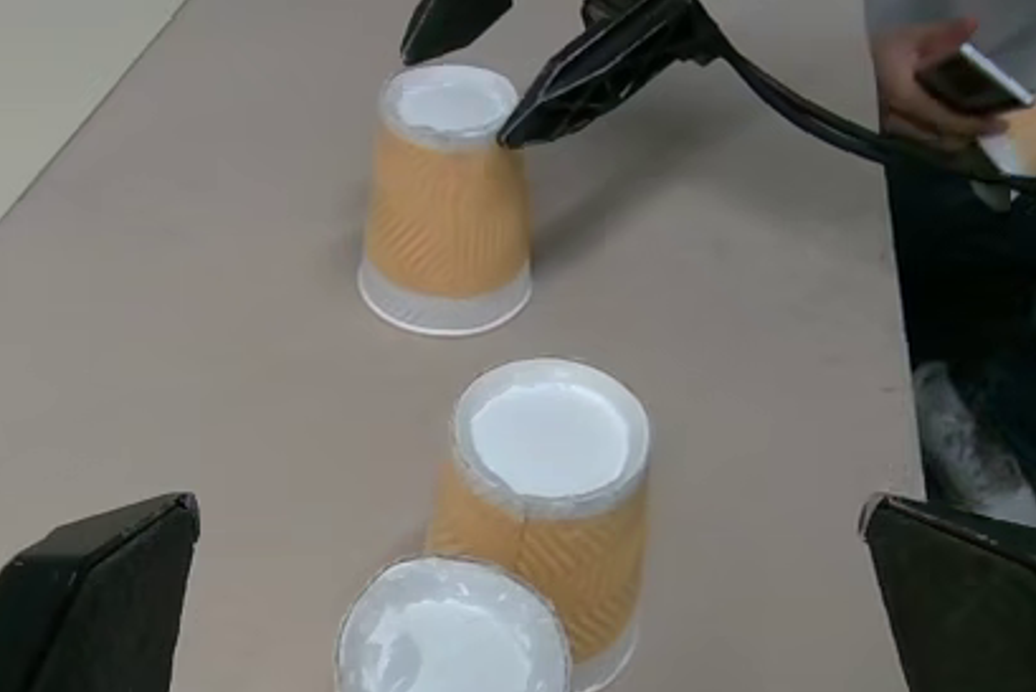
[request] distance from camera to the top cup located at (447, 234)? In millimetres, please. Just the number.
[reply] 374
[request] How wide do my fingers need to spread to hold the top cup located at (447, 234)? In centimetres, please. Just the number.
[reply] 5.8
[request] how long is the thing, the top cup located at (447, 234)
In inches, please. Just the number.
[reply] 4.0
